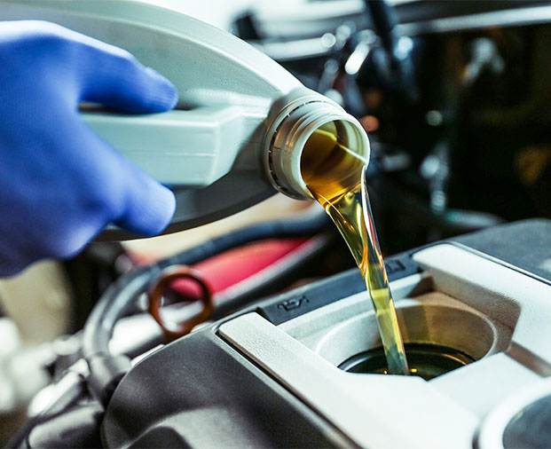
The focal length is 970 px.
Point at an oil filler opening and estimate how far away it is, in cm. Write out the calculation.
Position in the image: (421, 334)
Opposite edges: (315, 347), (507, 331)
Size in the image = √((507 − 315)² + (347 − 331)²) = 193 px
Real size ≈ 10.6 cm
Depth = focal length × real size / size in the image = 970 × 10.6 / 193 = 53.3 cm
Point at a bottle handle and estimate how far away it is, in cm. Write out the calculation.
Position in the image: (177, 141)
Opposite edges: (82, 118), (239, 148)
Size in the image = √((239 − 82)² + (148 − 118)²) = 160 px
Real size ≈ 7.6 cm
Depth = focal length × real size / size in the image = 970 × 7.6 / 160 = 46.1 cm
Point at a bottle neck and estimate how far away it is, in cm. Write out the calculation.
Position in the image: (308, 135)
Opposite edges: (268, 174), (346, 113)
Size in the image = √((346 − 268)² + (174 − 113)²) = 99 px
Real size ≈ 4.9 cm
Depth = focal length × real size / size in the image = 970 × 4.9 / 99 = 48.0 cm
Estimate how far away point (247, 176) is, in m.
0.506
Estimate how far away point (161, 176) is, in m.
0.462
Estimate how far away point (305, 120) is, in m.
0.465
